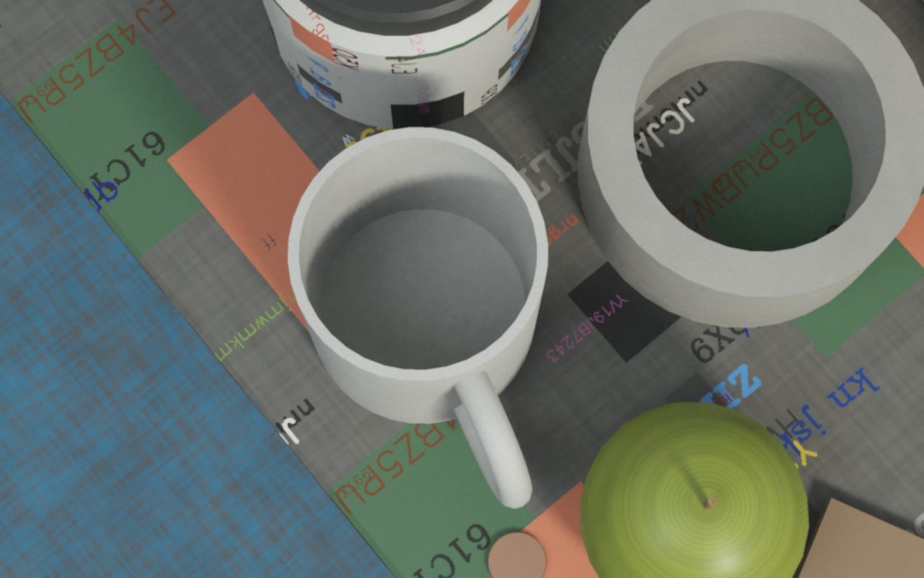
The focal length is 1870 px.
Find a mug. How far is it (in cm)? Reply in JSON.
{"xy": [424, 285], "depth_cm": 59.7}
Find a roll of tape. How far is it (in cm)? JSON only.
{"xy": [811, 54], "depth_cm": 59.2}
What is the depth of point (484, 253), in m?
0.600
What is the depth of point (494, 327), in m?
0.595
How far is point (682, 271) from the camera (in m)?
0.553
